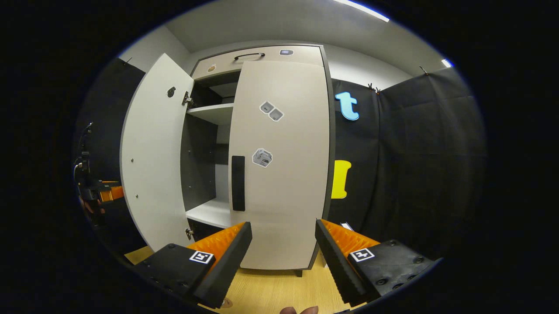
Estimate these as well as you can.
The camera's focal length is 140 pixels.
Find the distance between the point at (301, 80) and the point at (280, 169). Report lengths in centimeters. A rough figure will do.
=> They're about 28 centimeters apart.
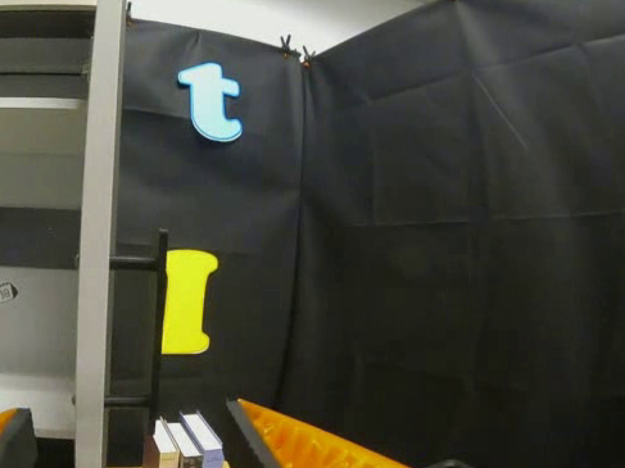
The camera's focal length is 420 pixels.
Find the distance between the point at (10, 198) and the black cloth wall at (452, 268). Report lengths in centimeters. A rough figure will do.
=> They're about 92 centimeters apart.
